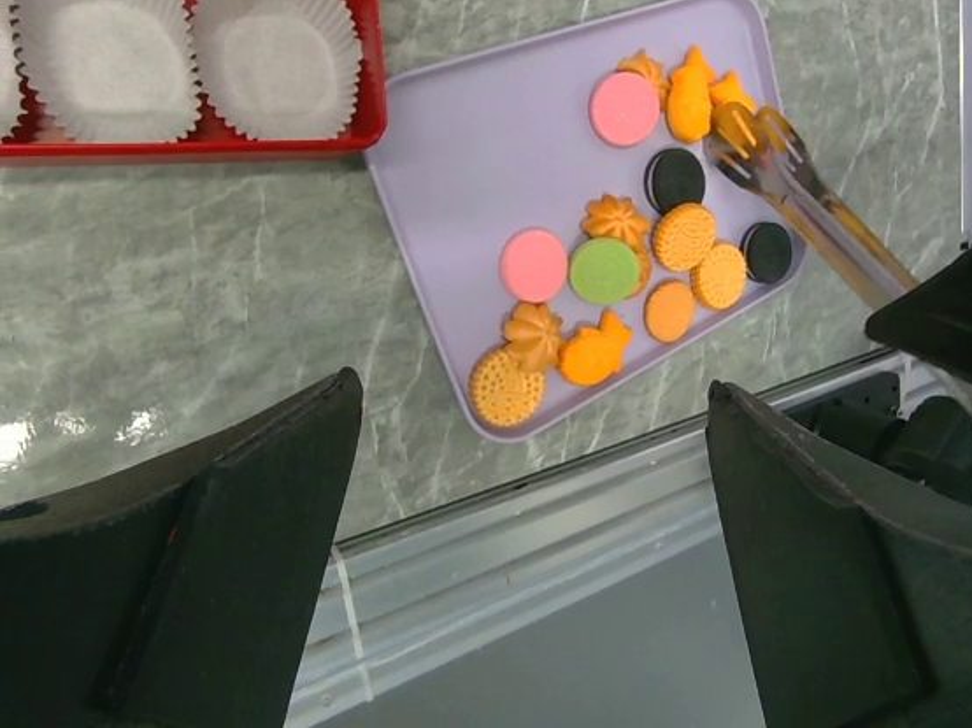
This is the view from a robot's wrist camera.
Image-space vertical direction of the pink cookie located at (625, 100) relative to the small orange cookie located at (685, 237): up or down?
up
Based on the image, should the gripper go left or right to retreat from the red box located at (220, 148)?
right
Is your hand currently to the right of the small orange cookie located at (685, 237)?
no
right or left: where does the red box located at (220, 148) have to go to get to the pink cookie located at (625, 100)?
right
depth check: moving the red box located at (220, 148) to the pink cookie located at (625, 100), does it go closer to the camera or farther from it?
farther
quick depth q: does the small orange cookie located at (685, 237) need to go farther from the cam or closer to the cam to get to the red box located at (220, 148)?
closer
